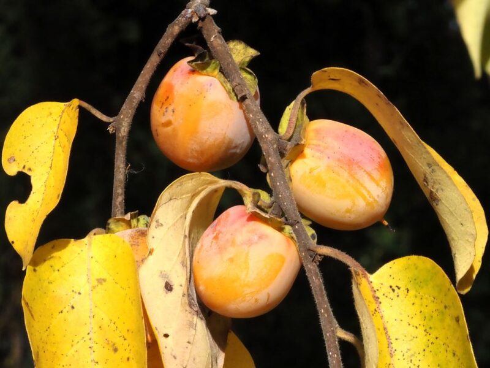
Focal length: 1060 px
Please, the length of the thin twig at (137, 97)?
[a] 19.5 centimetres
[b] 8.3 centimetres
[c] 12.7 centimetres
[d] 29.9 centimetres
b
To pick up the green calyx on fruit at (238, 57), how wide is it across?
[a] 1.2 centimetres
[b] 2.5 centimetres
b
Determine the physical width of the ripe orange persimmon at (198, 121).
[a] 4.0 centimetres
[b] 7.2 centimetres
[c] 12.9 centimetres
a
Which object has the greater depth, the yellowing leaf with brown spot at (425, 172) or the green calyx on fruit at (238, 57)?
[a] the yellowing leaf with brown spot
[b] the green calyx on fruit
b
Quick check: width of the thin twig at (137, 97)? Use centimetres.
0.5 centimetres
Distance between the thin twig at (137, 97) and the green calyx on fruit at (238, 57) please
[a] 8.9 centimetres
[b] 37.4 centimetres
[c] 4.4 centimetres
[d] 18.3 centimetres
c
